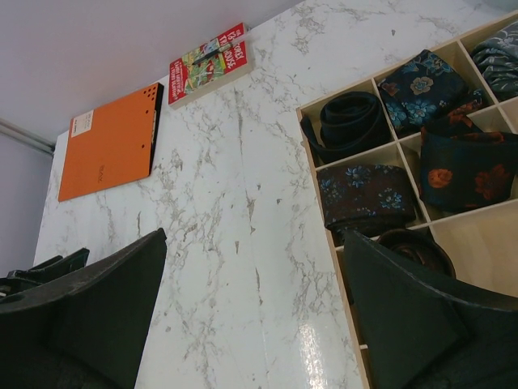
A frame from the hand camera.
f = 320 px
Prompt: What is the remaining forward travel for the fingers to reach the flowered fabric at <418, 93>, in cm? Just the number.
Response: 25.3

Prompt: Please say if the flowered fabric at <418, 93> is on the left or right of the tool.
Response: right

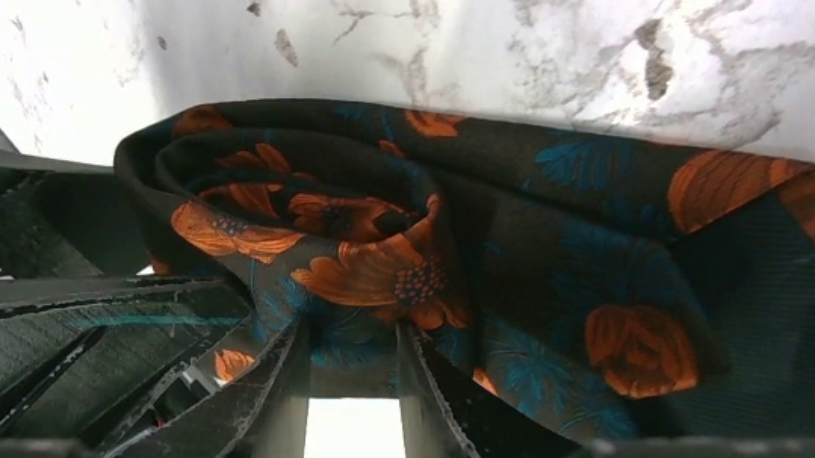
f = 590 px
Prompt: Please say if the fabric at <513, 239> is on the left or right of the tool.
Response: right

